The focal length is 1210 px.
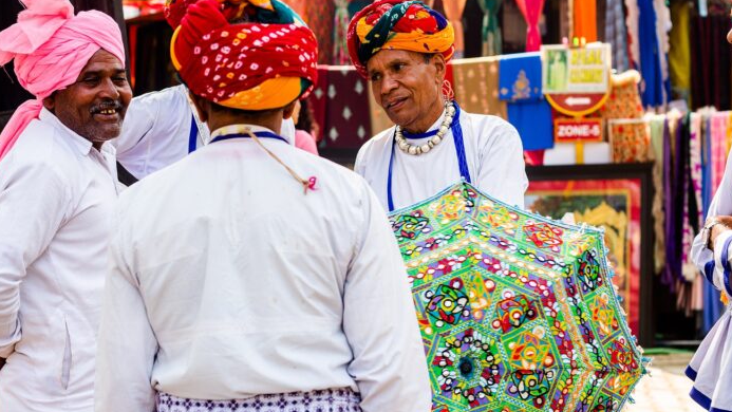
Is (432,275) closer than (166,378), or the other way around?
(166,378)

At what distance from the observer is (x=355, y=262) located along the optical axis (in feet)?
8.21

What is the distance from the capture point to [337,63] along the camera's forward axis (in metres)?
12.3

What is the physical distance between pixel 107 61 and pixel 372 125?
7.04 metres

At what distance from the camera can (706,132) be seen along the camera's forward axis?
10418mm

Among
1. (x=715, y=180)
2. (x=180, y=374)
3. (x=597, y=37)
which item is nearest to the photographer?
(x=180, y=374)

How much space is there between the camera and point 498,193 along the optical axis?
13.4 ft

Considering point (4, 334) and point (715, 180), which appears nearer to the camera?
point (4, 334)

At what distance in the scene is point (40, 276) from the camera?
11.5 ft

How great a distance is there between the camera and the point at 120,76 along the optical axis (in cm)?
392

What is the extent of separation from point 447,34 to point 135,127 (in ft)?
4.23

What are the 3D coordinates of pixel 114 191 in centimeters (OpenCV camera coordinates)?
(-78, -4, 375)

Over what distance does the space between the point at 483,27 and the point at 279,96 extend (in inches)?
416

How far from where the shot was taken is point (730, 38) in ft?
12.3

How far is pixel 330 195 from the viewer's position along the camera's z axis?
8.20 feet

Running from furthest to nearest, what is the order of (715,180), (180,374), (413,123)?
(715,180)
(413,123)
(180,374)

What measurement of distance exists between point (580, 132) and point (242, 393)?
27.9 ft

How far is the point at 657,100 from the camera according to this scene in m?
12.4

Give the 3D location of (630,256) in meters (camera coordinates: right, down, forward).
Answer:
(2.32, 0.44, 10.61)

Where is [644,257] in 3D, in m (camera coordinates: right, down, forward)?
(2.44, 0.45, 10.59)

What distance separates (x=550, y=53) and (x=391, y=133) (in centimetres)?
635

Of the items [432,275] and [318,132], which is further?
[318,132]

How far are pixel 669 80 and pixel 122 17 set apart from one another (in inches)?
324
